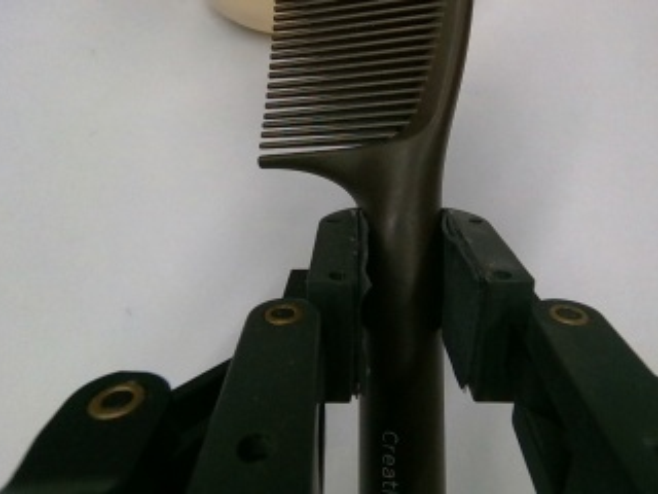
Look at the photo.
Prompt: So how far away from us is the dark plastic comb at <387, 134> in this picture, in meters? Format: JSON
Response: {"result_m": 0.090}

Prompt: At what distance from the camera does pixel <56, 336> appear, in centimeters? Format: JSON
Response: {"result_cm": 17.7}

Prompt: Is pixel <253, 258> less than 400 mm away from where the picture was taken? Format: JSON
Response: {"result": true}

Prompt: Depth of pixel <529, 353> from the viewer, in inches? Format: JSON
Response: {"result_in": 2.8}

